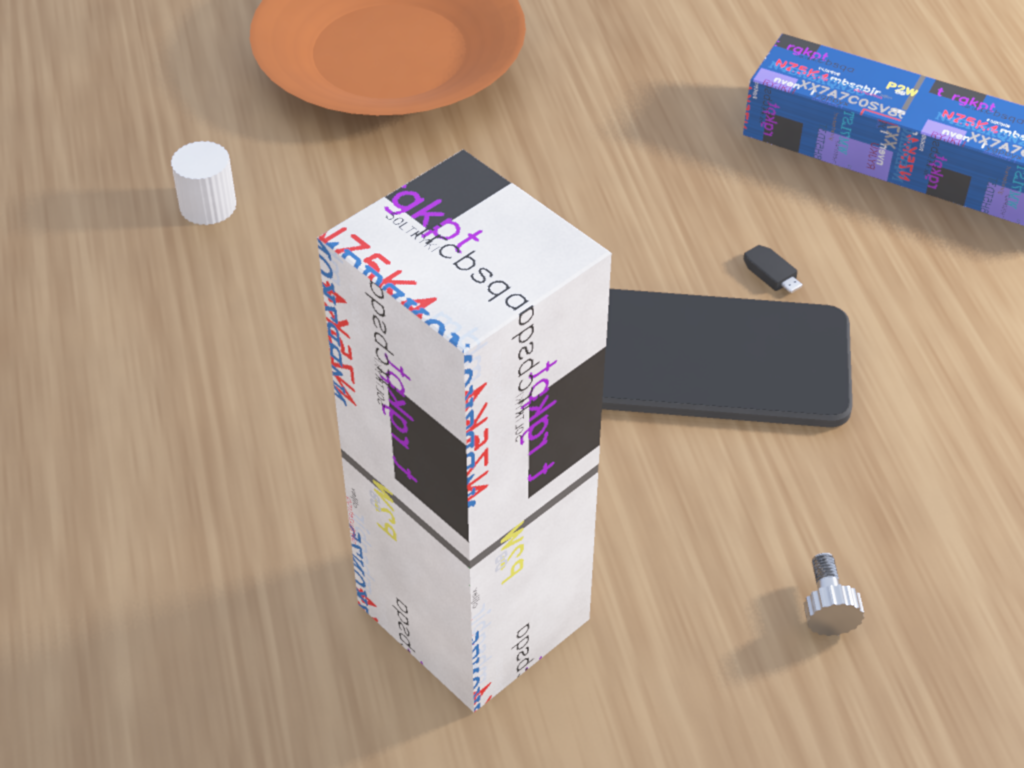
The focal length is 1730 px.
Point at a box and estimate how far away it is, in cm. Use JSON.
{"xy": [468, 418], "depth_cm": 57.4}
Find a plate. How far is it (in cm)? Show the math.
Location: (386, 50)
Edge pixels: (255, 57), (516, 57)
Apparent size = 516 - 255 = 261 px
Actual size ≈ 14.6 cm
Distance = focal length * actual size / apparent size = 1730 * 14.6 / 261 = 96.8 cm
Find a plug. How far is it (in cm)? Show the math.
Location: (772, 268)
Edge pixels: (748, 250), (797, 289)
Apparent size = sqrt((797 - 748)^2 + (289 - 250)^2) = 63 px
Actual size ≈ 3.3 cm
Distance = focal length * actual size / apparent size = 1730 * 3.3 / 63 = 90.6 cm
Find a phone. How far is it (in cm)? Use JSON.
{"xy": [727, 358], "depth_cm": 83.2}
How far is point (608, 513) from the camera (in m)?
0.779
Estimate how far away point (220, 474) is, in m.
0.794
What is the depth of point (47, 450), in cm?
80.3
